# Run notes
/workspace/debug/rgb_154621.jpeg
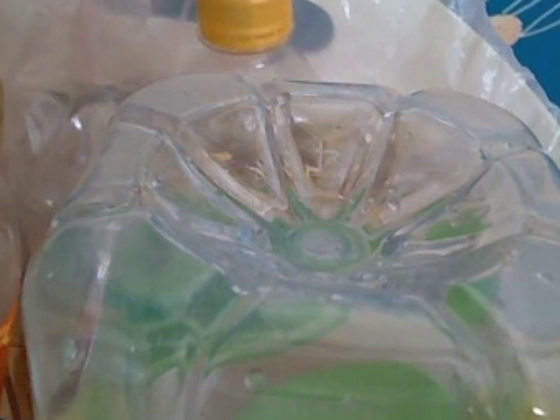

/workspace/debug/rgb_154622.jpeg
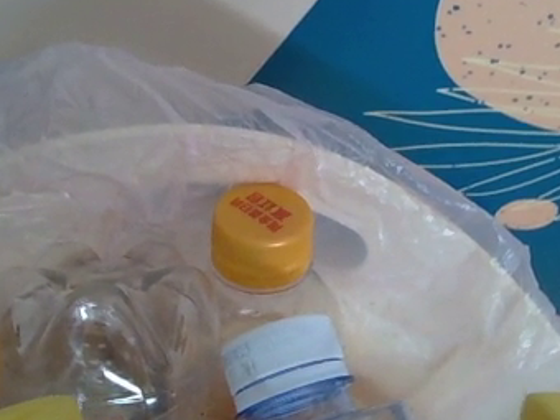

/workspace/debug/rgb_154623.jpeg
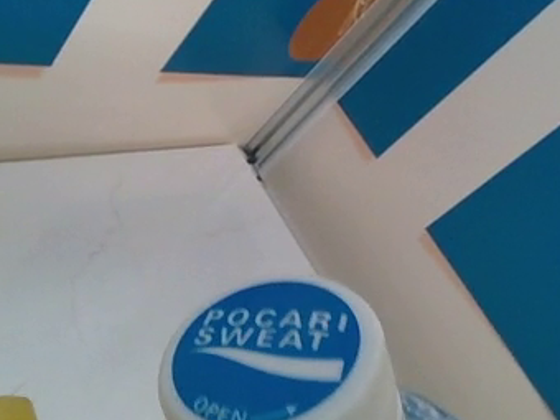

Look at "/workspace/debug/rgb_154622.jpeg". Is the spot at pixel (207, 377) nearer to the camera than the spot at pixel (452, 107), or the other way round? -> Comparing how far the spot at pixel (452, 107) and the spot at pixel (207, 377) are from the camera, the nearer is the spot at pixel (207, 377).
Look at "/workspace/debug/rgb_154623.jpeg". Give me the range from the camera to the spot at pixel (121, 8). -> The spot at pixel (121, 8) appears at a camera distance of 54.7 cm.
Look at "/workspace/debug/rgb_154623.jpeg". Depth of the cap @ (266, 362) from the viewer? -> The range from the camera to the cap @ (266, 362) is 8.5 cm.
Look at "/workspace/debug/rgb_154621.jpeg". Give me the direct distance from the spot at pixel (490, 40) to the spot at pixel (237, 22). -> Straight-line distance, the spot at pixel (490, 40) to the spot at pixel (237, 22): 9.1 cm.
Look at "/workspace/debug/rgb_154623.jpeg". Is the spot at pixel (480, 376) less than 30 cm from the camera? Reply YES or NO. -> NO.
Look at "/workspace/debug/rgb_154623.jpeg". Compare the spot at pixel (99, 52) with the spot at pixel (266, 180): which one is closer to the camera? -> Looking at the spot at pixel (99, 52) and the spot at pixel (266, 180), what sits nearer the lens is the spot at pixel (99, 52).
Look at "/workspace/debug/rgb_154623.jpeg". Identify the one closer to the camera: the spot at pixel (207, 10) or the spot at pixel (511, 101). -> Of the spot at pixel (207, 10) and the spot at pixel (511, 101), the shallower in depth is the spot at pixel (207, 10).
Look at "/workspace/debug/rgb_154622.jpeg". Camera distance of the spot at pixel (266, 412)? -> Seen from the camera, the spot at pixel (266, 412) lies at a depth of 16.2 cm.
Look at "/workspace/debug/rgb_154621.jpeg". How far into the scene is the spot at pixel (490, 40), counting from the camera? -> From where the picture was taken, the spot at pixel (490, 40) is about 22.4 cm away.
